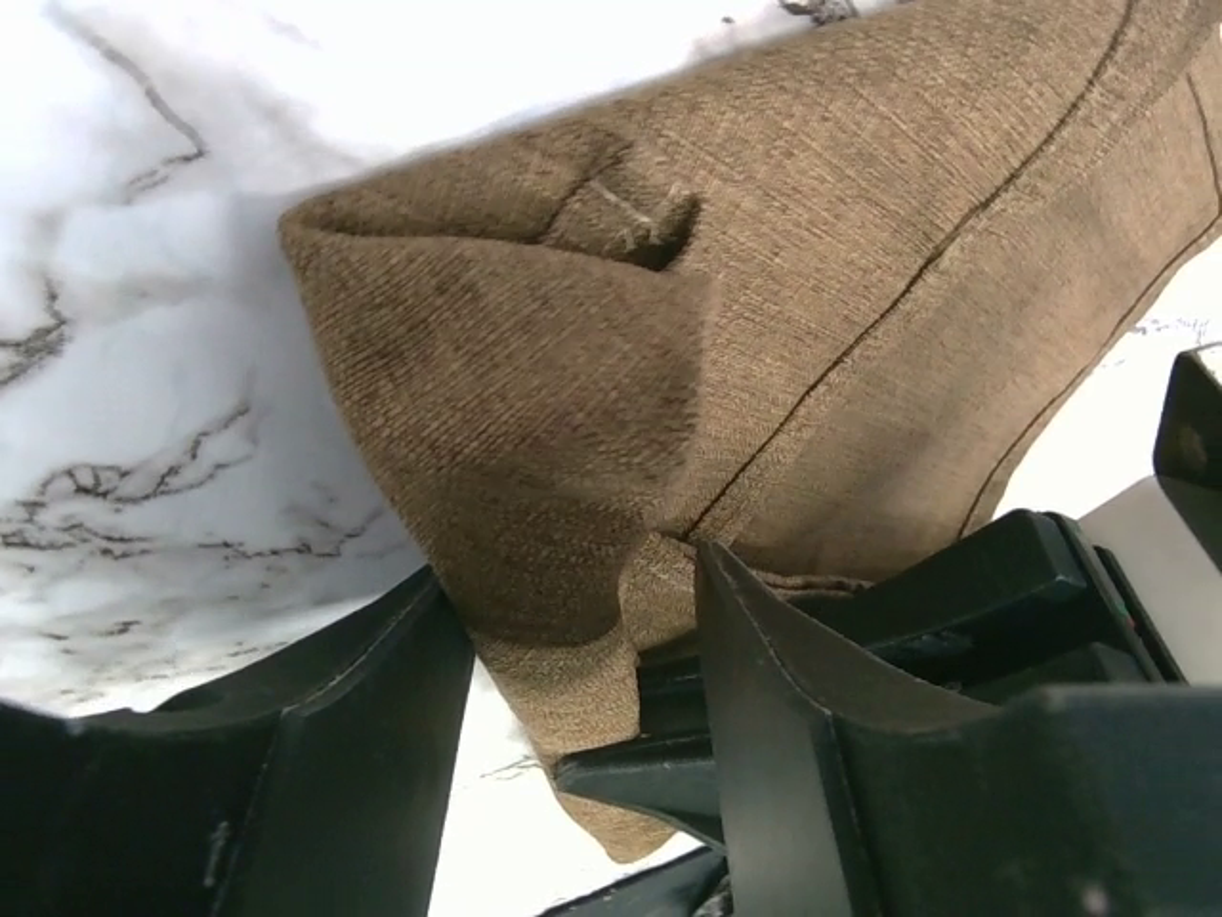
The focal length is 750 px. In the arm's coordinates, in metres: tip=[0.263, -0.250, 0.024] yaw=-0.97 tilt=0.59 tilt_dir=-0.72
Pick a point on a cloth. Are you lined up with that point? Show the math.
Cloth: pixel (770, 306)
Going straight down, the gripper lands at: (584, 561)
Error right in the picture ≈ 0.047 m
Error up in the picture ≈ 0.040 m
Picture right, in the arm's axes = (cos(yaw), sin(yaw)) = (cos(-0.97), sin(-0.97)) = (0.565, -0.825)
Picture up, in the arm's axes = (-sin(yaw), cos(yaw)) = (0.825, 0.565)
Move = error right × picture right + error up × picture up = 0.047 × (0.565, -0.825) + 0.040 × (0.825, 0.565) = (0.060, -0.016) m
Goal = tip + move = (0.263, -0.250) + (0.060, -0.016) = (0.323, -0.266) m
Length of the move = √(0.060² + (-0.016)²) = 0.062 m
Lined up (within 0.02 m)? 0.062 ≥ 0.02, so no
